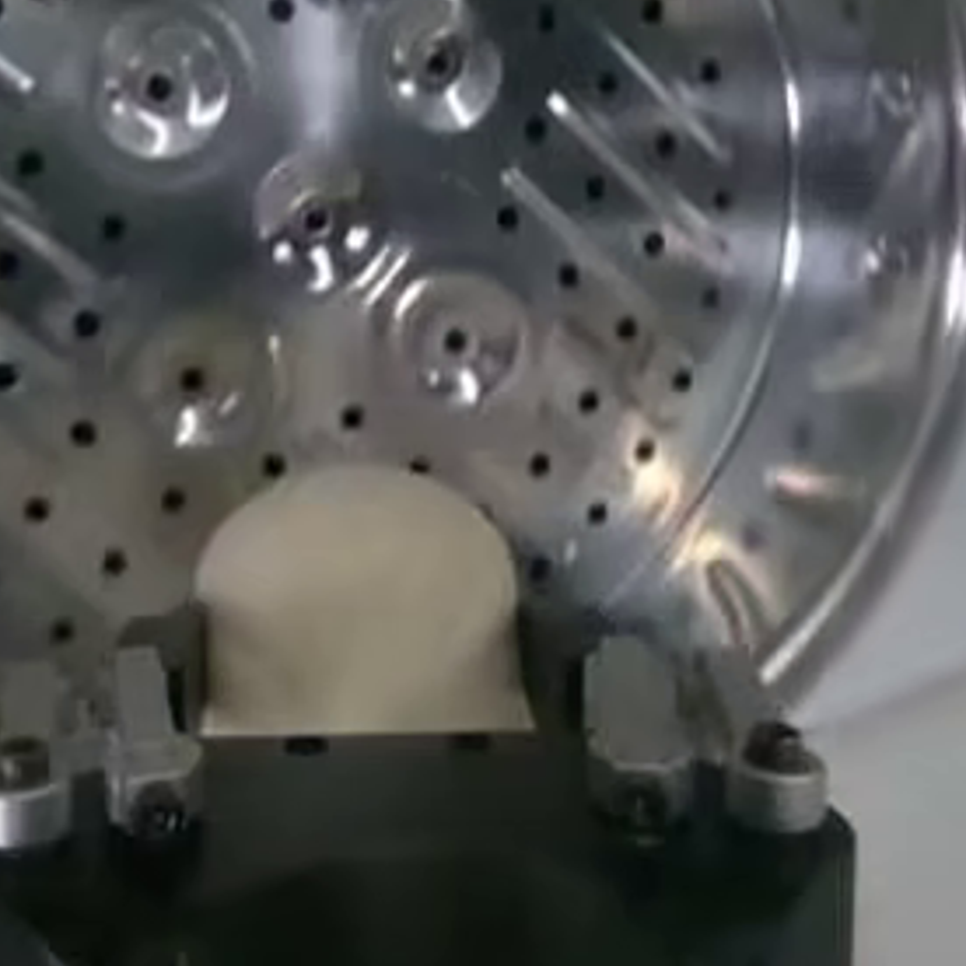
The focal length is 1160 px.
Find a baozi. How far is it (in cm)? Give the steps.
Position in the image: (355, 603)
Edge pixels: (204, 604), (516, 596)
Apparent size = √((516 - 204)² + (604 - 596)²) = 312 px
True size ≈ 6.2 cm
Depth = focal length · true size / apparent size = 1160 · 6.2 / 312 = 23.1 cm
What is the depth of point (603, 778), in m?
0.154
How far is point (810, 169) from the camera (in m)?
0.318
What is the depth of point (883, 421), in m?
0.286
